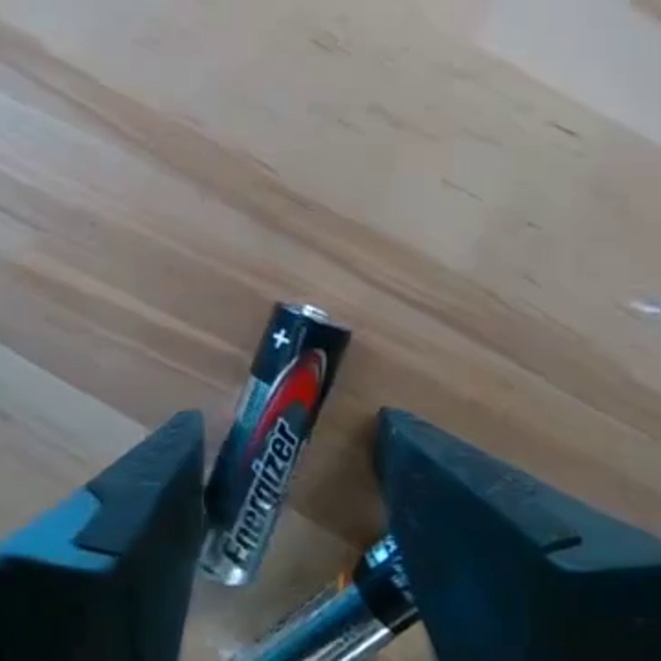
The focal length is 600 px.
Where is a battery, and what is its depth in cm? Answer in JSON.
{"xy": [267, 447], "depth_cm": 10.2}
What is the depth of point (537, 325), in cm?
10.4
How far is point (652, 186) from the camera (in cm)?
9.9
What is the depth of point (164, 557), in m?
0.071
